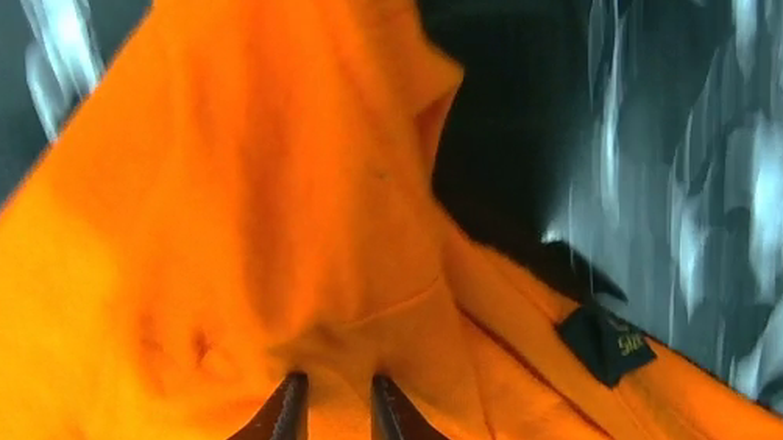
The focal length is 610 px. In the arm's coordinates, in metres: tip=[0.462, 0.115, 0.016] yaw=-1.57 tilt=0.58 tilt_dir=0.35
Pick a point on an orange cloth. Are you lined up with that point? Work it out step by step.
Orange cloth: pixel (230, 227)
Spot straight below the gripper: (337, 391)
Offset right in the picture ≈ -0.024 m
Offset up in the picture ≈ 0.041 m
Picture right, in the arm's axes = (cos(yaw), sin(yaw)) = (cos(-1.57), sin(-1.57)) = (0.001, -1.000)
Picture up, in the arm's axes = (-sin(yaw), cos(yaw)) = (1.000, 0.001)
Move = offset right × picture right + offset up × picture up = -0.024 × (0.001, -1.000) + 0.041 × (1.000, 0.001) = (0.041, 0.024) m
Goal = tip + move = (0.462, 0.115) + (0.041, 0.024) = (0.503, 0.139) m
Length of the move = √(0.041² + 0.024²) = 0.048 m
Lined up (within 0.02 m)? 0.048 ≥ 0.02, so no
